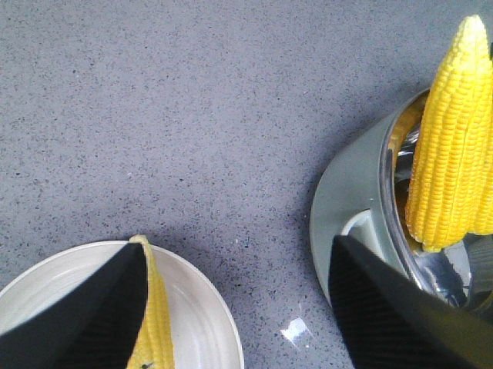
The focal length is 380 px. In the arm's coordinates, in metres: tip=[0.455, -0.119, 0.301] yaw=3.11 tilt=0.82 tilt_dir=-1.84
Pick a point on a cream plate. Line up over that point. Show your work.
Cream plate: pixel (206, 338)
Going straight down, the gripper lands at: (171, 306)
Gap right in the picture ~ 0.033 m
Gap up in the picture ~ -0.021 m
Picture right, in the arm's axes = (cos(yaw), sin(yaw)) = (cos(3.11), sin(3.11)) = (-1.000, 0.032)
Picture up, in the arm's axes = (-sin(yaw), cos(yaw)) = (-0.032, -1.000)
Move = gap right * picture right + gap up * picture up = 0.033 * (-1.000, 0.032) + (-0.021) * (-0.032, -1.000) = (-0.032, 0.022) m
New position = tip + move = (0.455, -0.119) + (-0.032, 0.022) = (0.423, -0.097) m
Distance to move = sqrt((-0.032)**2 + 0.022**2) = 0.039 m
Lined up to begin with (within 0.02 m)? 0.039 >= 0.02, so no
